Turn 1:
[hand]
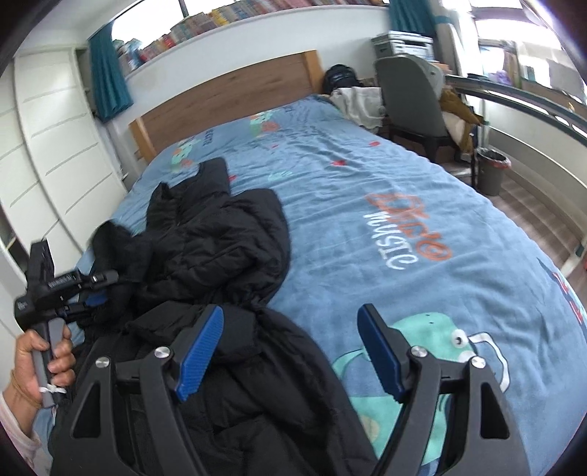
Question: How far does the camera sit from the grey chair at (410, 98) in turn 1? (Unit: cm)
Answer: about 85.3cm

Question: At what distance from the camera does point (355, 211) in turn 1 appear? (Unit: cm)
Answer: about 42.7cm

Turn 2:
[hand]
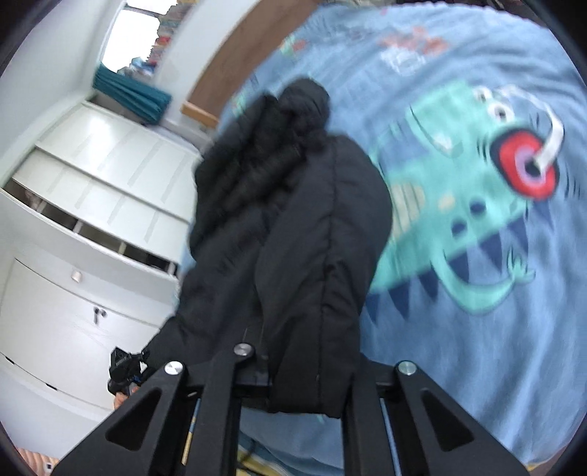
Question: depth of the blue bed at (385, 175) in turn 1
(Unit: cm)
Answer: about 49.6cm

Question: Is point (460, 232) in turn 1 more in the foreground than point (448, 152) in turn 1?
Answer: yep

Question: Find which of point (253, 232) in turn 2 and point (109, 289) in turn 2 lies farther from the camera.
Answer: point (109, 289) in turn 2

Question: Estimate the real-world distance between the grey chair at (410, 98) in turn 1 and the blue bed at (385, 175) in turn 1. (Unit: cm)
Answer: about 79.5cm

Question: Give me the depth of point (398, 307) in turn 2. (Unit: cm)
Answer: about 15.1cm

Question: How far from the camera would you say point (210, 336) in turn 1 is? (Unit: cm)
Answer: about 9.4cm

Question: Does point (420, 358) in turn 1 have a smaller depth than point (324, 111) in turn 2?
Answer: yep

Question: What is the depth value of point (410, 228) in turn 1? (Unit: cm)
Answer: about 34.8cm

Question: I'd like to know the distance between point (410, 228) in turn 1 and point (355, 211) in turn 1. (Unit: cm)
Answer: about 11.7cm

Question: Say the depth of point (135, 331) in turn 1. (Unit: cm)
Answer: about 25.2cm

